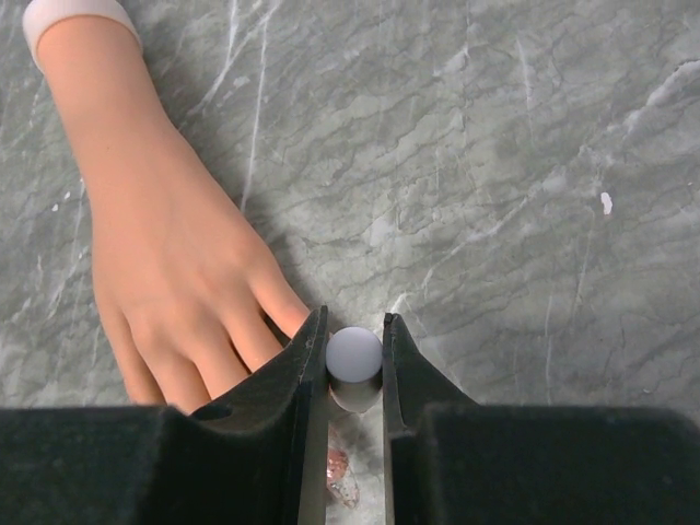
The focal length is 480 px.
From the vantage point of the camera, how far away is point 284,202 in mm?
218

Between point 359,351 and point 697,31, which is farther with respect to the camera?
point 697,31

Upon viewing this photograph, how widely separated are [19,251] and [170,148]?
0.456ft

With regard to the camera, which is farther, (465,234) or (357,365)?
(465,234)

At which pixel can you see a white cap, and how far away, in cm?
(353, 354), 12.2 cm

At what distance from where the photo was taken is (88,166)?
0.696 feet

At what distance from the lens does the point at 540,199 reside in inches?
6.94

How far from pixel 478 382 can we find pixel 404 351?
0.084 meters

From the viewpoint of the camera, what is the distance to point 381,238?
0.652 ft

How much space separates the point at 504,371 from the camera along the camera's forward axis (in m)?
0.174

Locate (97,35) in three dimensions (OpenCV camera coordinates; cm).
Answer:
(-11.6, -10.4, 22.3)

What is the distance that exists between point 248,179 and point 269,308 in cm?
6.7

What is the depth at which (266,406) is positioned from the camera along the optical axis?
7.9 cm

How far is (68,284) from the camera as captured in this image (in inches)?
10.38

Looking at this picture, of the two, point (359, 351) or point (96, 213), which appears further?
point (96, 213)

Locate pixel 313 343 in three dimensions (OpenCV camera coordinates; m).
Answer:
(-0.009, 0.019, 0.113)

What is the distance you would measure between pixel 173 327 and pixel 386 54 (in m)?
0.147

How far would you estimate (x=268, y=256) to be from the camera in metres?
0.203
